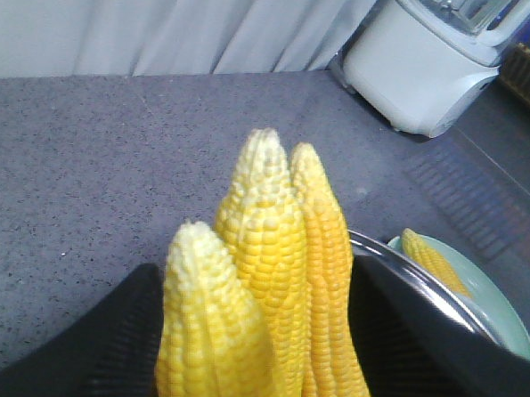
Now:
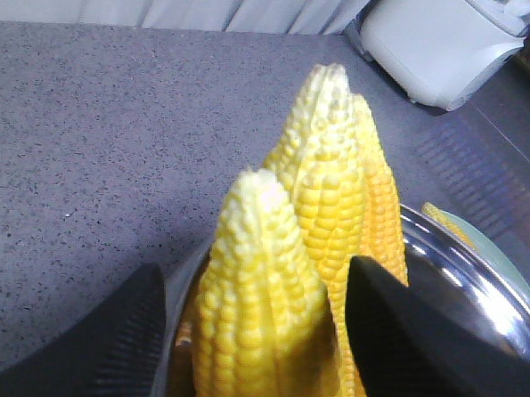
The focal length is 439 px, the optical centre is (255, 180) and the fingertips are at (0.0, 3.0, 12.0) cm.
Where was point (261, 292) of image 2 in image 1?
[200, 321]
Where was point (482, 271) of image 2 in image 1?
[433, 287]
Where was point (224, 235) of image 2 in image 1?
[170, 275]
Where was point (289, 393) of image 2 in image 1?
out of view
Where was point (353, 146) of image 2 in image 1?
[288, 194]
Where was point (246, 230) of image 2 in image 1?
[185, 271]
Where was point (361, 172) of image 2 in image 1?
[298, 214]
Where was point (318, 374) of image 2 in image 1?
[254, 386]
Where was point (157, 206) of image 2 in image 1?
[146, 242]
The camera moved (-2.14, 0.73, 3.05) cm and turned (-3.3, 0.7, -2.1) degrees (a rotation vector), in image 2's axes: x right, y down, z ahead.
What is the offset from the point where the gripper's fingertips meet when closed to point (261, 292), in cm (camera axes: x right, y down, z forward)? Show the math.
Match in image 1: (200, 321)
Lens distortion: small
With the camera's turn undone = (200, 321) rotated by (3.3, -0.7, 2.1) degrees = (191, 292)
Disparity in x = 191 - 261 = -70 px
Pixels from centre = 191 - 255 = -64 px
Depth = (focal length * move right - pixels from centre * move ahead) / disparity = (439 * (-2.14) - (-64) * 3.05) / (-70) = (-939.46 - (-195.2)) / (-70) = -744.26 / (-70) = 10.6 cm
Right of the camera = (x - centre x) * depth / focal length = (261 - 255) * 10.6 / 439 = 0.1 cm
Down from the camera = (y - centre y) * depth / focal length = (292 - 180) * 10.6 / 439 = 2.7 cm
From the fingertips = (right, down, depth) - fingertips = (0.1, 2.7, 10.6) - (0.0, 3.0, 12.0) = (0.1, -0.3, -1.4) cm
If I closed now, would that point be between the fingertips? yes
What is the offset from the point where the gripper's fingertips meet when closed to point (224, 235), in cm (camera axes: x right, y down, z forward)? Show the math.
Match in image 1: (170, 275)
Lens distortion: small
With the camera's turn undone = (170, 275) rotated by (3.3, -0.7, 2.1) degrees = (162, 246)
Disparity in x = 162 - 224 = -62 px
Pixels from centre = 162 - 255 = -93 px
Depth = (focal length * move right - pixels from centre * move ahead) / disparity = (439 * (-2.14) - (-93) * 3.05) / (-62) = (-939.46 - (-283.65)) / (-62) = -655.81 / (-62) = 10.6 cm
Right of the camera = (x - centre x) * depth / focal length = (224 - 255) * 10.6 / 439 = -0.7 cm
Down from the camera = (y - centre y) * depth / focal length = (235 - 180) * 10.6 / 439 = 1.3 cm
From the fingertips = (right, down, depth) - fingertips = (-0.7, 1.3, 10.6) - (0.0, 3.0, 12.0) = (-0.7, -1.7, -1.4) cm
If I closed now, would that point be between the fingertips? no
